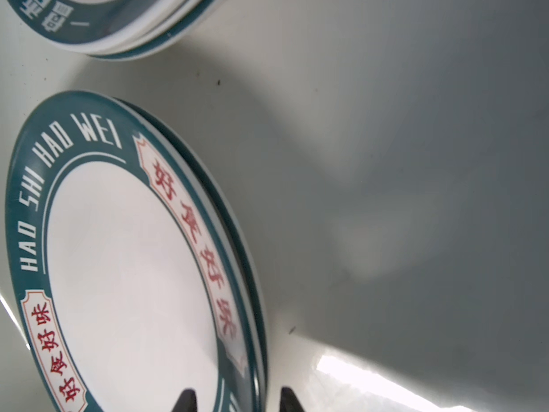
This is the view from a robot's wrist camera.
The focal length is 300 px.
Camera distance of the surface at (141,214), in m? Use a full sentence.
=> The distance between the lens and the surface at (141,214) is 0.114m.
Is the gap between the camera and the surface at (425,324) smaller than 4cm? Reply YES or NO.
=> NO
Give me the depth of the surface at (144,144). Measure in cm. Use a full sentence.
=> The distance from the camera to the surface at (144,144) is 9.0cm.
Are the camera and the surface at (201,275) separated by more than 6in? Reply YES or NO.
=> NO
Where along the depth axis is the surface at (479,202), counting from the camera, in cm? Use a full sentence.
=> The surface at (479,202) is at a depth of 8.2cm.
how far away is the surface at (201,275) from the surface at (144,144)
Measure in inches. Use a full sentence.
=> Taking depth into account, the surface at (144,144) and the surface at (201,275) are 1.7in apart.
